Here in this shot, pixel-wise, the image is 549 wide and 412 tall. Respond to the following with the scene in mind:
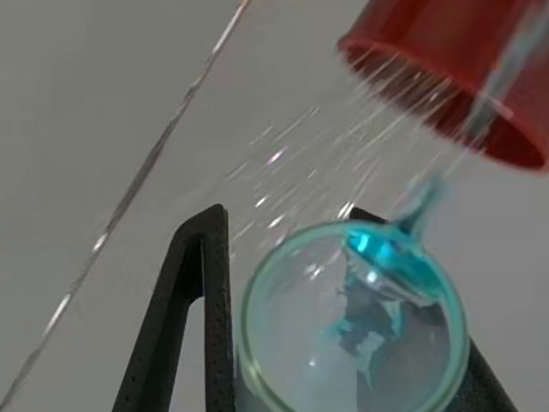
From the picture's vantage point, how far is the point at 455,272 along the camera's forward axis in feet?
1.567

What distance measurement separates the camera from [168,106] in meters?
0.421

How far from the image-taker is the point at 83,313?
429 mm

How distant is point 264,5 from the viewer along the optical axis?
424mm

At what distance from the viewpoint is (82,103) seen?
41.1 cm

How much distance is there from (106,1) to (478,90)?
251mm

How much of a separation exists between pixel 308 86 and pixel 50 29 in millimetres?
145

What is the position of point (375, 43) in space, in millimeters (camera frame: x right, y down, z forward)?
(30, -48, 232)

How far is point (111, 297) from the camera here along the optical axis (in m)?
0.431

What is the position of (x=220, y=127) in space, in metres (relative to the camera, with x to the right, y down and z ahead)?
(-0.031, -0.044, 0.430)

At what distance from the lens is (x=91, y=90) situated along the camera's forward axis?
41.1 cm

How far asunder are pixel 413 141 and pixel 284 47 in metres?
0.095

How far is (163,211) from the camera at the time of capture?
429 mm

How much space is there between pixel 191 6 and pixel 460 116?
0.620 feet

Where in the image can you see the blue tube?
(352,393)
